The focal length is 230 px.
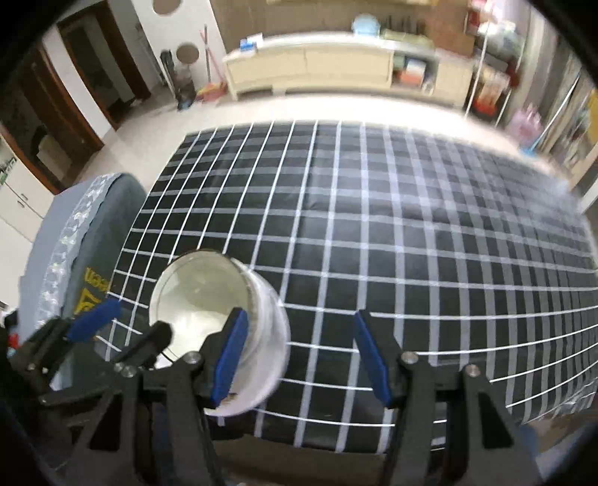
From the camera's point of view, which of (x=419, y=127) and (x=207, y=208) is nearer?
(x=207, y=208)

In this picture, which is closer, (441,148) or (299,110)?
(441,148)

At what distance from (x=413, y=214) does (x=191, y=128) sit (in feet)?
4.96

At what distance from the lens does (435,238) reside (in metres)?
0.26

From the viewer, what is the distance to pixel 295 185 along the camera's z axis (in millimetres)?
316

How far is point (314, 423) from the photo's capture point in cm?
18.0

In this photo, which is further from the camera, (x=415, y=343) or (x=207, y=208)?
(x=207, y=208)

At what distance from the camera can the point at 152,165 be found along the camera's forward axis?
114.3cm

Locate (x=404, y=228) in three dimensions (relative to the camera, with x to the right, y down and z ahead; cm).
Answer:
(13.3, -3.0, 26.8)

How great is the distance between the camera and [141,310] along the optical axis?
0.25m

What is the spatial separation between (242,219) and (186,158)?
0.724 feet

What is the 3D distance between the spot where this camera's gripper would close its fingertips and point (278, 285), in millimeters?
125

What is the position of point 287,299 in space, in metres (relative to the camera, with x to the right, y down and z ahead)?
(-0.013, 0.050, 0.244)

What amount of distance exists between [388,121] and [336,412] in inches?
48.93

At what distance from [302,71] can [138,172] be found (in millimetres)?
1200

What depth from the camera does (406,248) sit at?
0.26 meters

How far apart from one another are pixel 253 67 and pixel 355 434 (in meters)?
1.62

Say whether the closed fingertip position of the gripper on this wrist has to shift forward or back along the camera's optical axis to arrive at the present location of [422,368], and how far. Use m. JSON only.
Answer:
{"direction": "back", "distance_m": 0.065}

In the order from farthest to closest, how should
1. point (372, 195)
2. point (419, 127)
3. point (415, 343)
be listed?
point (419, 127) > point (372, 195) > point (415, 343)

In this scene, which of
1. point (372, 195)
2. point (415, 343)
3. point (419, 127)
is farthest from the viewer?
point (419, 127)

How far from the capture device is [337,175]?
0.32 m

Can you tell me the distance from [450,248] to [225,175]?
34.7 cm

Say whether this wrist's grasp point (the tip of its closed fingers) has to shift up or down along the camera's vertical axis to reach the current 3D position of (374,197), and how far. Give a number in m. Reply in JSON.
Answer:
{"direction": "up", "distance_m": 0.111}

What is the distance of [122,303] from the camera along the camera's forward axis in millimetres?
260

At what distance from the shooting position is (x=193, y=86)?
129.7cm

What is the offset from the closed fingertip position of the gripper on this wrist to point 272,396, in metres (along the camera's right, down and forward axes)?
(-0.029, 0.108, 0.069)

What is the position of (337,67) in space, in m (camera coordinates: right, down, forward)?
(0.218, -1.068, 0.991)
